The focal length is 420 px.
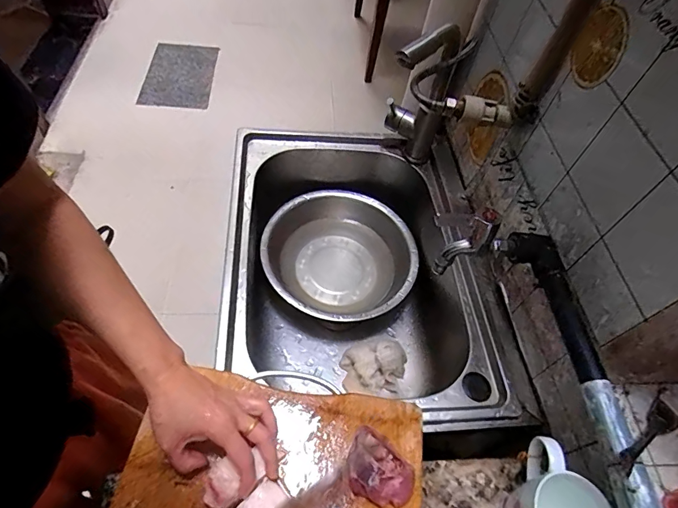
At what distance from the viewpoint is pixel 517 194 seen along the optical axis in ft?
1.831

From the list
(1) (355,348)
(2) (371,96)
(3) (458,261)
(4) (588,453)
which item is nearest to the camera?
(4) (588,453)

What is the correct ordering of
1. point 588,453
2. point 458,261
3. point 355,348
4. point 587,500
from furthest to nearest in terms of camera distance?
point 355,348 > point 458,261 > point 588,453 > point 587,500

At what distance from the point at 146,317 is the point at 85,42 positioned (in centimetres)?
203.7

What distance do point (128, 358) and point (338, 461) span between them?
0.233 metres

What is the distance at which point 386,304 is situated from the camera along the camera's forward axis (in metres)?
0.693

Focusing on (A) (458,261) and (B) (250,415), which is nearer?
(B) (250,415)

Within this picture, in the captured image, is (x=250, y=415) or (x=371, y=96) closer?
(x=250, y=415)

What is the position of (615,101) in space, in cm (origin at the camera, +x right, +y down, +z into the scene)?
(25.6, -14.1, 38.4)

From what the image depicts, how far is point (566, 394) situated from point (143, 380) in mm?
446

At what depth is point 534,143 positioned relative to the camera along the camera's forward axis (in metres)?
0.520

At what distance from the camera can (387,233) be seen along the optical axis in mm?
814

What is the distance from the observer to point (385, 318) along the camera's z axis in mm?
760

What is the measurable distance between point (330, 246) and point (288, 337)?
20.3 centimetres

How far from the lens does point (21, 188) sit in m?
0.351

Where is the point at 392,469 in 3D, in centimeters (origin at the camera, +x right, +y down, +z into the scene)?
(5.1, 20.9, 40.4)

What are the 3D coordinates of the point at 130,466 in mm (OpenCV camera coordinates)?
(-205, 209, 408)

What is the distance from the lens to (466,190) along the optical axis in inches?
28.19

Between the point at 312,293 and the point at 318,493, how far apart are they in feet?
1.290

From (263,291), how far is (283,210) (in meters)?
0.156

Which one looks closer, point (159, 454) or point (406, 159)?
point (159, 454)

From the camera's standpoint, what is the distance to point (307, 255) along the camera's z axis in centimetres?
80.6

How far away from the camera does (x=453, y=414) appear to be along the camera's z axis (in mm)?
499
